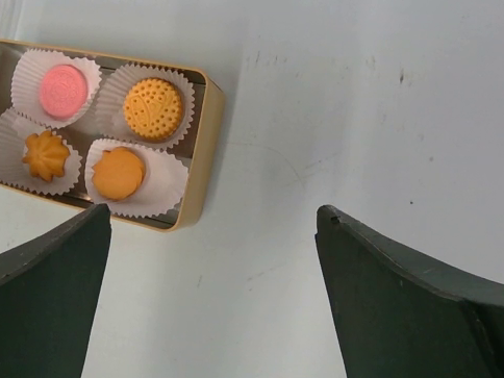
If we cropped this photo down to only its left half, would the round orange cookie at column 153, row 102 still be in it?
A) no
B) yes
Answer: B)
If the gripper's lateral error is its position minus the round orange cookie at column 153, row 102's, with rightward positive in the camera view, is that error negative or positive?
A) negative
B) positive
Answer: B)
